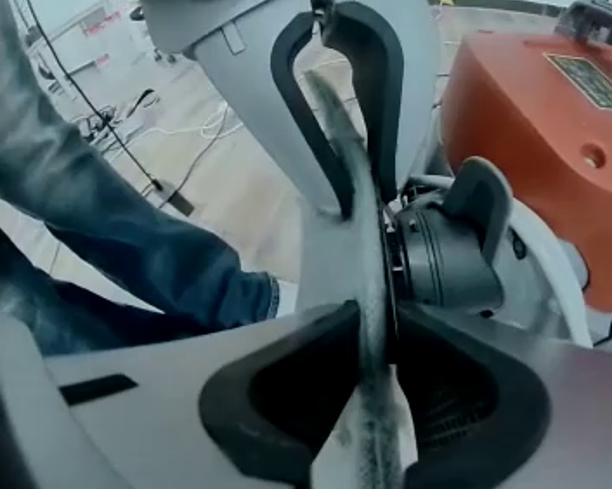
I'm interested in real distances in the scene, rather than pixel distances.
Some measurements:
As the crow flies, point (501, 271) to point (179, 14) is 6.8 inches.
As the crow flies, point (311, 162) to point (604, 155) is 4.9 inches.
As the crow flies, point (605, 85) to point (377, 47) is 5.5 inches.
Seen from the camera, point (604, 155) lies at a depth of 2.2 inches.
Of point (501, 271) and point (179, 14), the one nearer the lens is point (179, 14).
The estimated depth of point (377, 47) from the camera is 3.4 inches.
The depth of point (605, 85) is 2.5 inches.
